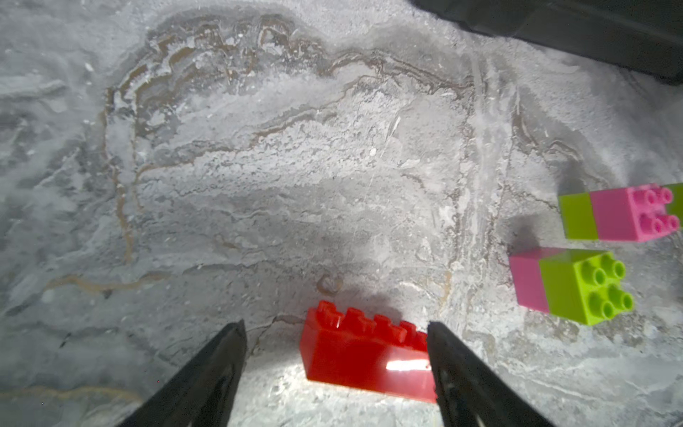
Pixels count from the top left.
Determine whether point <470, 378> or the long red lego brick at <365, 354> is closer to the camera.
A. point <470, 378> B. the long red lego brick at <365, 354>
A
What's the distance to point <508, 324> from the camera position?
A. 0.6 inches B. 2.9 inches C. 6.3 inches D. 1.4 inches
C
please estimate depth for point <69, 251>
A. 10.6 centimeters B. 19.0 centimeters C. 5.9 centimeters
A
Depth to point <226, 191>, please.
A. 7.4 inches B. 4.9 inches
B
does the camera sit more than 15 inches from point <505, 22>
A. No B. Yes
A
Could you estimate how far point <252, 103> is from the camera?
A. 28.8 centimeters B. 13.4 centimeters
B
